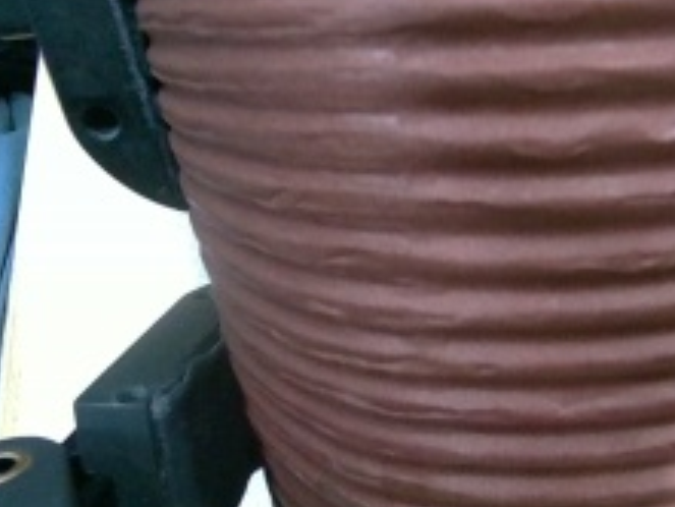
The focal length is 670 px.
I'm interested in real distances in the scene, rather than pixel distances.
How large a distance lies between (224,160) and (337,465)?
1.12 inches

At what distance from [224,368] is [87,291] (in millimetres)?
135

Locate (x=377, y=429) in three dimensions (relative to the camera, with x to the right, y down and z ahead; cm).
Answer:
(0.3, 1.5, 5.5)

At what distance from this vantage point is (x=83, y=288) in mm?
200

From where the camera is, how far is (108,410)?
0.220 ft

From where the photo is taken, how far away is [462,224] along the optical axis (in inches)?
1.79

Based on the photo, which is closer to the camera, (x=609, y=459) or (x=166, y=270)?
(x=609, y=459)

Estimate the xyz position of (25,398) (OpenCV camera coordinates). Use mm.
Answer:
(-80, 38, 189)

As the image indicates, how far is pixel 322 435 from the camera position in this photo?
2.37 inches

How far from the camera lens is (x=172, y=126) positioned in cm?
6.5

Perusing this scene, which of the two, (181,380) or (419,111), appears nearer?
(419,111)

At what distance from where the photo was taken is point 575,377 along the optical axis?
0.156ft

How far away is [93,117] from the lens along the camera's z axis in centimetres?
7.3

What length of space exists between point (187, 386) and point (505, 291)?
0.04 metres

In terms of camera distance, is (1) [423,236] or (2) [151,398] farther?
(2) [151,398]

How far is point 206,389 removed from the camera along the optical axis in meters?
0.07
